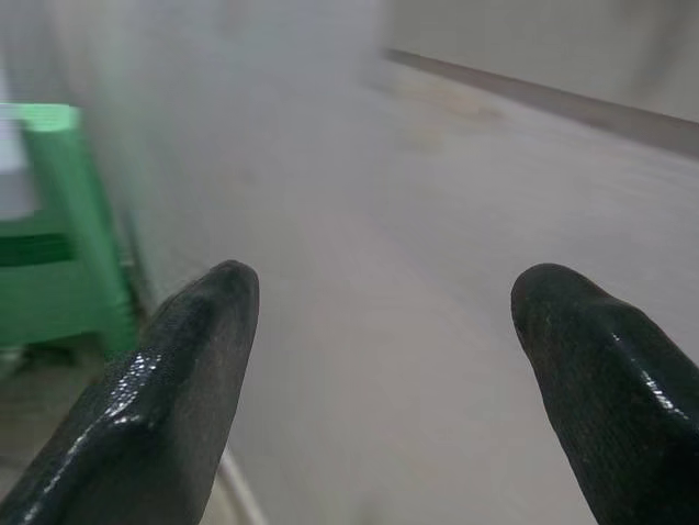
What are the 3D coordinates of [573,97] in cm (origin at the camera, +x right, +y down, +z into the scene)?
(8.6, -6.3, 16.9)

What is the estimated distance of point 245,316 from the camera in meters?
0.086

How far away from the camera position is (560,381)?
82mm

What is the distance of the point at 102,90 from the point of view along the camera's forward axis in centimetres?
83.0

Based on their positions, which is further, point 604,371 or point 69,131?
point 69,131

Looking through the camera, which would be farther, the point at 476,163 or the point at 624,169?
the point at 476,163

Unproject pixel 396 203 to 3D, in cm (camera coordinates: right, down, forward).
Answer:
(2.8, -3.5, 26.5)

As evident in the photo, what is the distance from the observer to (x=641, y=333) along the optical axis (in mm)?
68

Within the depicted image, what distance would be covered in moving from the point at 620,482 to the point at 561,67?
0.155 meters

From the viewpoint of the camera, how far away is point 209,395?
0.068 metres

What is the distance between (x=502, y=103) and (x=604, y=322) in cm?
14.8

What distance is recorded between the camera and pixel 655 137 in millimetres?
152

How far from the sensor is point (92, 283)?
0.999m

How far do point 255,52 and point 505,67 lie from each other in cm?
23.4

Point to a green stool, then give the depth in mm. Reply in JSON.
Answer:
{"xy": [54, 220], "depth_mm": 908}

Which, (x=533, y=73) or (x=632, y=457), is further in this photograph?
(x=533, y=73)

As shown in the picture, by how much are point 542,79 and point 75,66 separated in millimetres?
1070

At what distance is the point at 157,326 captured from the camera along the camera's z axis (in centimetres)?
6.8
